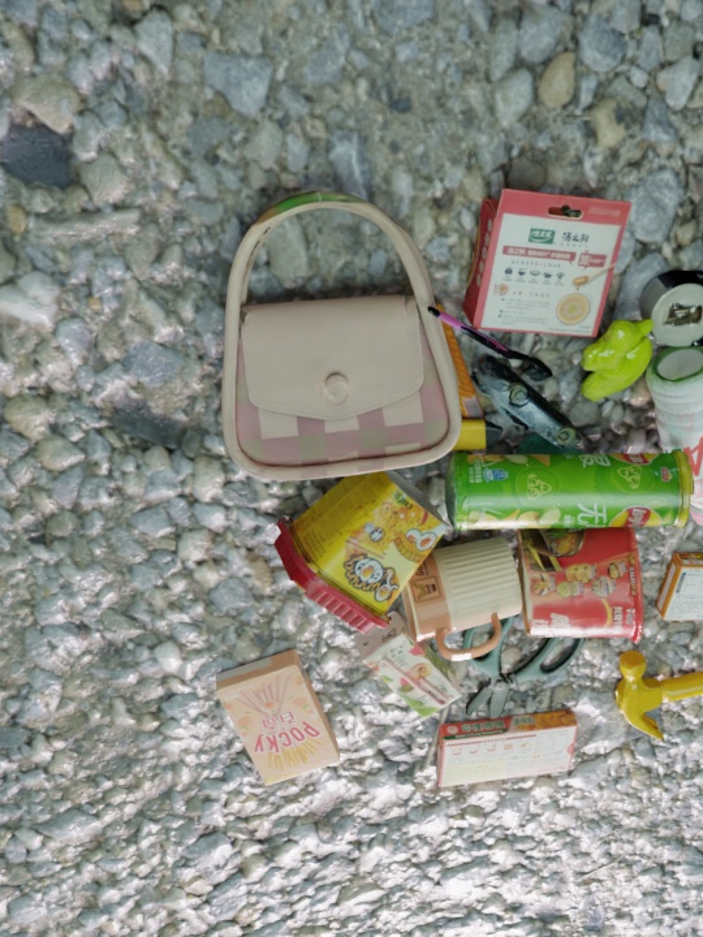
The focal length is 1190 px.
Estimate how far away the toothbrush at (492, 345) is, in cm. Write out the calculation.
Opposite edges: (434, 305), (547, 378)
Physical size across the line of sight ≈ 11.4 cm
Size in pixels = √((547 - 434)² + (378 - 305)²) = 135 px
Distance = focal length × physical size / size in pixels = 1190 × 11.4 / 135 = 100.5 cm
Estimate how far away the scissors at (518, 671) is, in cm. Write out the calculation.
Opposite edges: (463, 714), (585, 641)
Physical size across the line of sight ≈ 15.2 cm
Size in pixels = √((585 - 463)² + (714 - 641)²) = 142 px
Distance = focal length × physical size / size in pixels = 1190 × 15.2 / 142 = 127.4 cm
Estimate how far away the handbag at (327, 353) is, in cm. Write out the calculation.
Opposite edges: (334, 193), (334, 478)
Physical size across the line of sight ≈ 23.0 cm
Size in pixels = 478 - 193 = 285 px
Distance = focal length × physical size / size in pixels = 1190 × 23.0 / 285 = 96.0 cm
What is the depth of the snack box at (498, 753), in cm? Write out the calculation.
Opposite edges: (437, 756), (576, 739)
Physical size across the line of sight ≈ 15.7 cm
Size in pixels = √((576 - 437)² + (756 - 739)²) = 140 px
Distance = focal length × physical size / size in pixels = 1190 × 15.7 / 140 = 133.4 cm
